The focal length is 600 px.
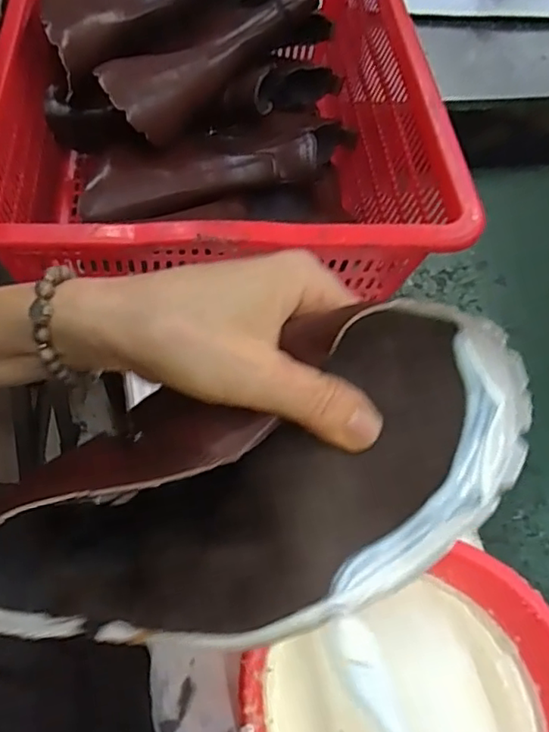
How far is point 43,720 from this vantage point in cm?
40.7

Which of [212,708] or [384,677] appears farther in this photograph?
[212,708]

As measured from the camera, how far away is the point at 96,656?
0.45 meters

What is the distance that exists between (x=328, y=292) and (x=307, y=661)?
0.784 ft

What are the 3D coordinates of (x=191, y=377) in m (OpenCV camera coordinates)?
(-0.033, 0.004, 0.233)

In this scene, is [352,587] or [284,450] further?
[284,450]

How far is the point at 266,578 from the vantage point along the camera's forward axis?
0.780 feet

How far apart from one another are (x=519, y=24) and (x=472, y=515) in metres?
0.92

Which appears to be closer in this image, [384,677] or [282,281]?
[384,677]

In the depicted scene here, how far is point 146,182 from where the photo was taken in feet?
1.73

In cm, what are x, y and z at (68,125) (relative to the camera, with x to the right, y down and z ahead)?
(-20.9, -24.4, 58.0)

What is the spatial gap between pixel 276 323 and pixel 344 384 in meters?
0.04

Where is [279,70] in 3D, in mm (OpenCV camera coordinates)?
(2, -283, 578)

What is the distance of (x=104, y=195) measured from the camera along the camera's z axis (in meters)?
0.51

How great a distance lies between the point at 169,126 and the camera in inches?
21.78

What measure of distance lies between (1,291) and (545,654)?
1.192ft

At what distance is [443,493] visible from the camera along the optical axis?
9.98 inches

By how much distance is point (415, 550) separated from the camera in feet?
0.81

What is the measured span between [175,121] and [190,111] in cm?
1.7

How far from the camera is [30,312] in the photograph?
0.792ft

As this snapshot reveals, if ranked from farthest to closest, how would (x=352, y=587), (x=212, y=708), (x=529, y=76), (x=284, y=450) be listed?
(x=529, y=76) → (x=212, y=708) → (x=284, y=450) → (x=352, y=587)

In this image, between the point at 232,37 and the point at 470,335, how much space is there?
0.44 meters

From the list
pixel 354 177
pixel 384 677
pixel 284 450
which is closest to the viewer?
pixel 384 677
